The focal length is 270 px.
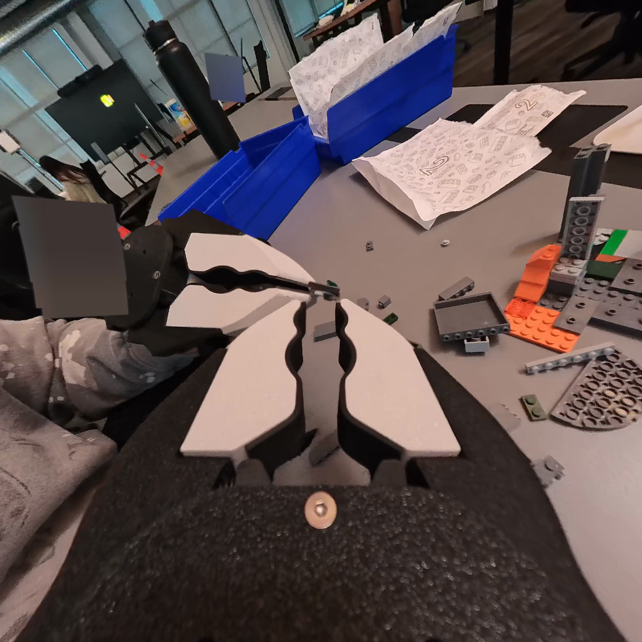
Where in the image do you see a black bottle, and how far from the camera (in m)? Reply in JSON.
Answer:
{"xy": [184, 87], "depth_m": 0.681}

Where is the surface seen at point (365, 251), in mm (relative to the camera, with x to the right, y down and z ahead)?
(59, -91, 355)

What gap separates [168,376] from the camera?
32.0 cm

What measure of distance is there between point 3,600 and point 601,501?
1.101 ft

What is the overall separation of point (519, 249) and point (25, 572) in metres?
0.447

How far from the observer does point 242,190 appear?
42.1 cm

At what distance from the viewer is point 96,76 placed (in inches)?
154.04

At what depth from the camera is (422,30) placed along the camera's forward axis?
0.447 meters

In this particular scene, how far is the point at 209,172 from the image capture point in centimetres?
58.7

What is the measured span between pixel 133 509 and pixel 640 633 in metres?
0.206

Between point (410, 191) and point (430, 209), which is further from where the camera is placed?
point (410, 191)

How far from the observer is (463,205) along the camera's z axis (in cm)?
32.6

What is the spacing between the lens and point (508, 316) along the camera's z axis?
0.218 m

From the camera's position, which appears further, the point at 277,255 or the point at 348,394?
the point at 277,255

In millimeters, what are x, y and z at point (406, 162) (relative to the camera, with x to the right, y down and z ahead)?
(144, -267, 455)

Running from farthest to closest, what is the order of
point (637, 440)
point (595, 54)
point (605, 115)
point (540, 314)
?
point (595, 54), point (605, 115), point (540, 314), point (637, 440)

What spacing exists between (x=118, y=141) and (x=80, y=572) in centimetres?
593.2

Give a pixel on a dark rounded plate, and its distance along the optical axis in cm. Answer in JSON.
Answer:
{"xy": [604, 396], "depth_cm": 16.4}

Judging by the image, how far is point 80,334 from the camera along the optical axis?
31.2cm
